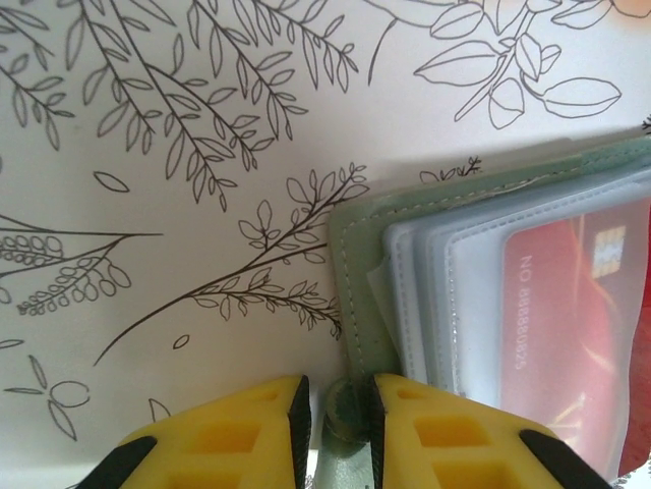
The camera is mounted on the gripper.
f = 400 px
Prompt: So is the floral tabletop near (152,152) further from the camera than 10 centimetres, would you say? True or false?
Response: False

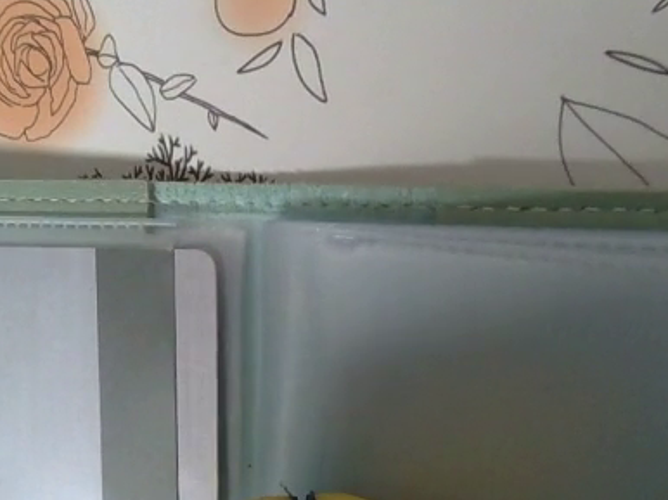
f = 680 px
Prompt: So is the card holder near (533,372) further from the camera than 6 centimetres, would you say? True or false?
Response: True

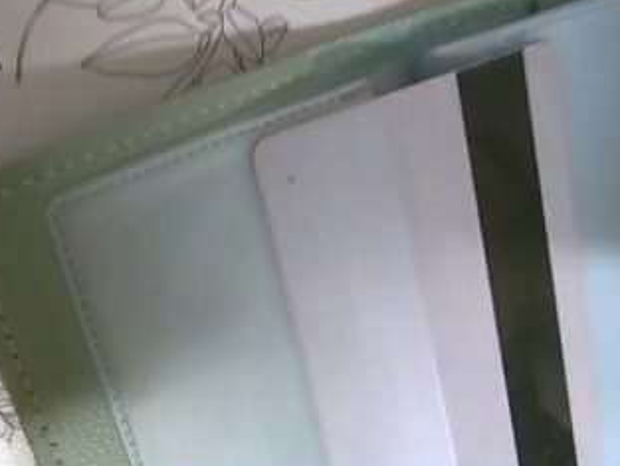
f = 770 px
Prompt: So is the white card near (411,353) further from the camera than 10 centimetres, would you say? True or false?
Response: True

